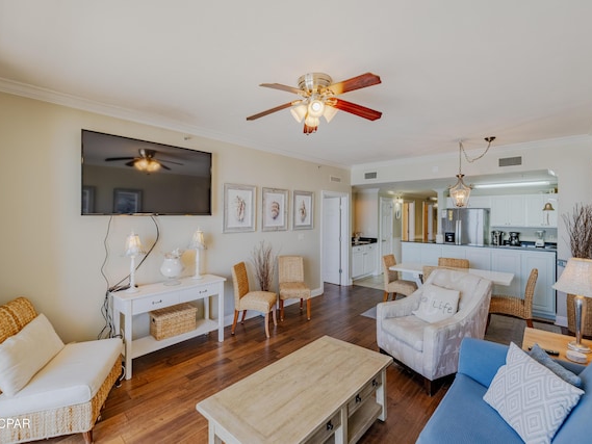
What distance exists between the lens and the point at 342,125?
3486 mm

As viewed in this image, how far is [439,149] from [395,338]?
314cm

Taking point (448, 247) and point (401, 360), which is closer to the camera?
point (401, 360)

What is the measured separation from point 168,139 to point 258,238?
187cm

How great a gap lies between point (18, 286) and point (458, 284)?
4.12 meters

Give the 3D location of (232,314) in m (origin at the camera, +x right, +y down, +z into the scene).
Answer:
(-0.90, 1.31, 4.09)

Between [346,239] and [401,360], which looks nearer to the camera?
[401,360]

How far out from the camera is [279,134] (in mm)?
3859

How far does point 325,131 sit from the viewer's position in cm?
374

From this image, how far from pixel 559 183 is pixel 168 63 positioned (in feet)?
16.4

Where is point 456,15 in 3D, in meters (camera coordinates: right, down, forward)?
(0.87, -1.12, 1.60)

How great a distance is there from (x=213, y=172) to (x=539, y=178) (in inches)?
217

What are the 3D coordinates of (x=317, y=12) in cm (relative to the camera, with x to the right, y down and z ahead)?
(12, -113, 157)

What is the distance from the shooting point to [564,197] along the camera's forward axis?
4032 millimetres

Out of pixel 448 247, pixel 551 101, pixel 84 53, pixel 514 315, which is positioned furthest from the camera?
pixel 448 247

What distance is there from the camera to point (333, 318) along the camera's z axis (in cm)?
441

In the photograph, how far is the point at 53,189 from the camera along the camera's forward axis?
2594 mm

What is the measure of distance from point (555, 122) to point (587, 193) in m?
1.30

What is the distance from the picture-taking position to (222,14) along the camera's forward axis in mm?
1577

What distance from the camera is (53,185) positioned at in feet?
8.52

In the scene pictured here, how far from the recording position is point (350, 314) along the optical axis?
459 cm

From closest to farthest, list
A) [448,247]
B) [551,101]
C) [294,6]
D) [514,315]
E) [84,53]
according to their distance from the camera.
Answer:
[294,6] < [84,53] < [551,101] < [514,315] < [448,247]

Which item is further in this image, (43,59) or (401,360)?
(401,360)
